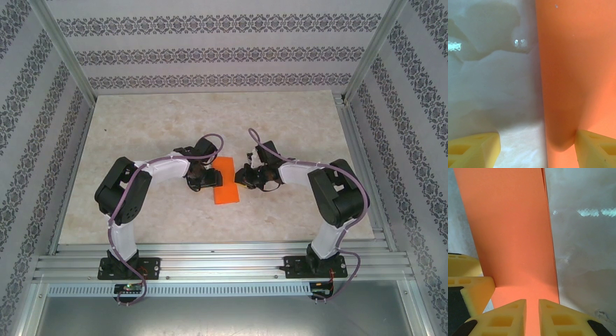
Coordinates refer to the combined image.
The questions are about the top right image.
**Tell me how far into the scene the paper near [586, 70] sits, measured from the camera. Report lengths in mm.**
That's 88 mm.

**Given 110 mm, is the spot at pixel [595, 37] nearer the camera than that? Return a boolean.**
true

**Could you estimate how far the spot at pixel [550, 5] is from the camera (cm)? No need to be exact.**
I'd estimate 7 cm.

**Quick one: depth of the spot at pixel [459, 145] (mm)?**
It's 71 mm away.

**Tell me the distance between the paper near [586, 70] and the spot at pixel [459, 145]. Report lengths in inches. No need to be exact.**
Best guess: 3 in.

